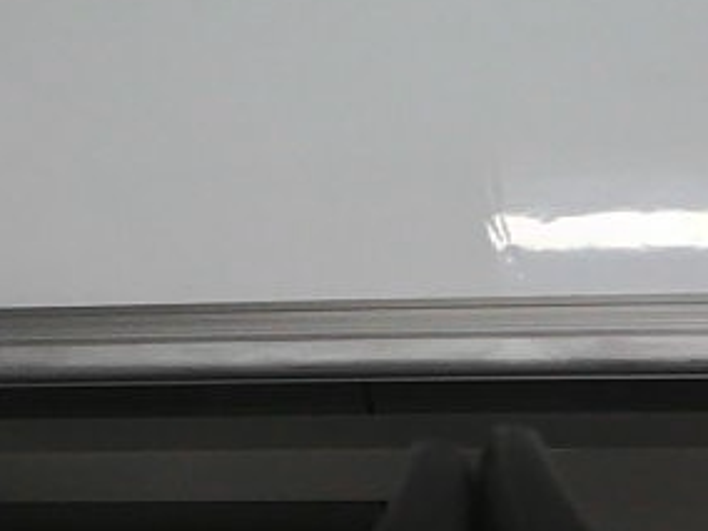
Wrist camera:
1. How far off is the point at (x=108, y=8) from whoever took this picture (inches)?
About 13.8 in.
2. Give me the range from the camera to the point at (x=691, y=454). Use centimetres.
About 35.9 cm.
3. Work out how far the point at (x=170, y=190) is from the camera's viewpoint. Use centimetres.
About 34.6 cm.
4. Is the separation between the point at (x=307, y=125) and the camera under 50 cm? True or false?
True.
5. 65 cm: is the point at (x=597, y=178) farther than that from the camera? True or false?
False.
